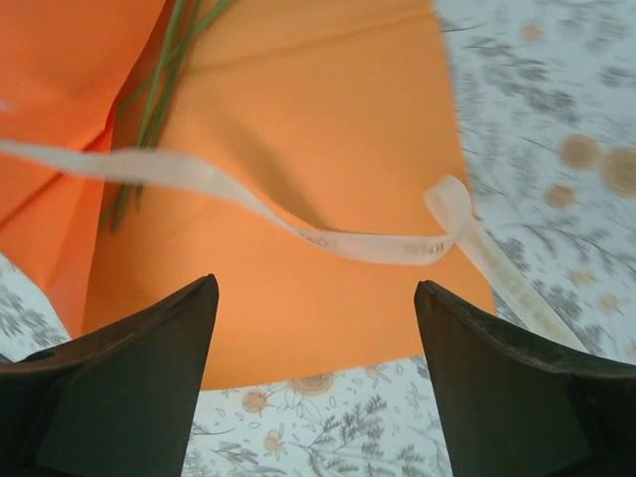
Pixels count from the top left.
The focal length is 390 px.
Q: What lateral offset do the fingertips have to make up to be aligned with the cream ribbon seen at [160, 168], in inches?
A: 5.5 inches left
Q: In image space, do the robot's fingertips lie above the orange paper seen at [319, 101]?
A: no
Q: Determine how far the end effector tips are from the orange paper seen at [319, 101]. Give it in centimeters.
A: 22.6 centimeters
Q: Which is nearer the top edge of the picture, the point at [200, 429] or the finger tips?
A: the finger tips
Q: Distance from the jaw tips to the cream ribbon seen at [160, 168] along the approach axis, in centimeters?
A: 18.6 centimeters
